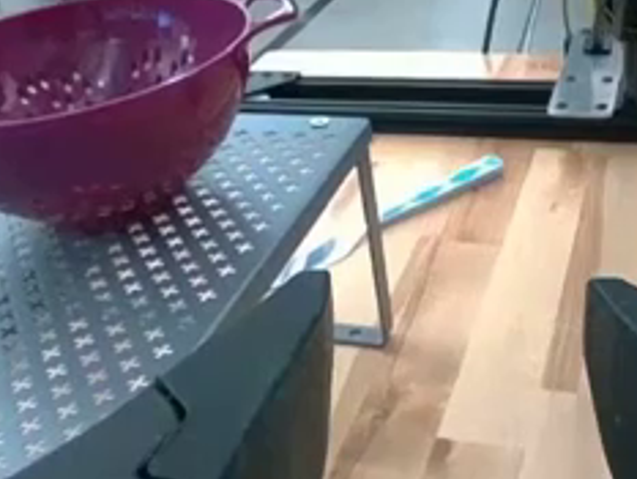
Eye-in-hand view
Query: The surface at <375, 214> is how far from the surface at <291, 332>? Tell me briefly.
Result: Straight line: 37.4 cm.
Query: The surface at <15, 34> is how far from the camera? Answer in a sentence.
Result: The depth is 42.1 cm.
Query: Give me the range from the camera to the surface at <375, 214>. Tell me briefly.
Result: 46.0 cm, roughly.
Query: What distance is the surface at <416, 220> from the camera at? Answer in a sentence.
Result: It's roughly 60.7 cm from the lens.
